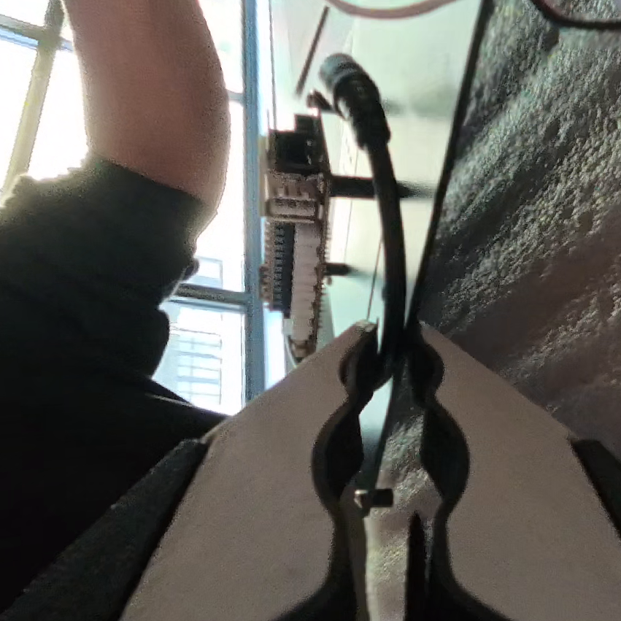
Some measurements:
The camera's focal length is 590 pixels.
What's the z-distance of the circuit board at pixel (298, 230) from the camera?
Around 160 mm
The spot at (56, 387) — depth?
Around 380 mm
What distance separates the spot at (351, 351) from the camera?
Around 119 mm
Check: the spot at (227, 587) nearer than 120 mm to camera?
Yep
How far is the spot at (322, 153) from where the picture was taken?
Around 158 mm
